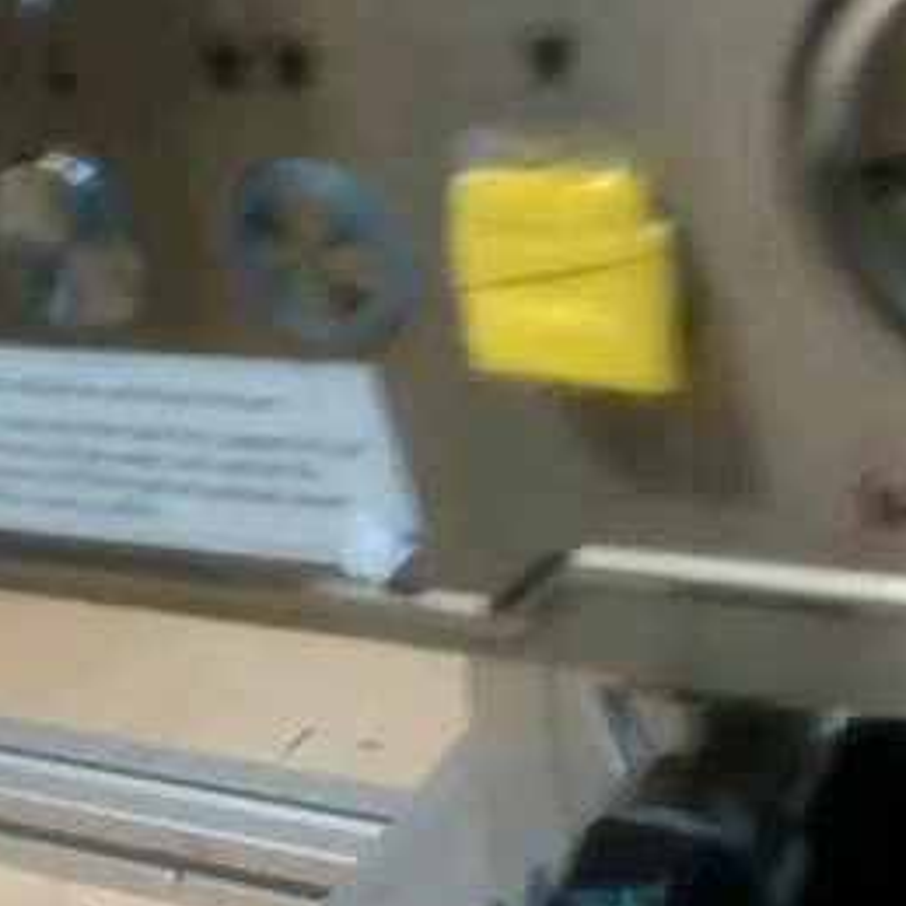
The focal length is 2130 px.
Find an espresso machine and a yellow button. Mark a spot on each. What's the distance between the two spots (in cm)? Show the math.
Espresso machine: at (683, 239), depth ≈ 17.9 cm
Yellow button: at (564, 253), depth ≈ 18.1 cm
Difference in the image plane ≈ 1.0 cm
Depth difference = 18.1 - 17.9 = 0.2 cm
Straight-line distance = √(difference in the image plane² + depth difference²) = √(1.0² + 0.2²) = 1.0 cm
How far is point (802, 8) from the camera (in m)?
0.164
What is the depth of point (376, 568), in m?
0.218
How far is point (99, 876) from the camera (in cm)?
59.5
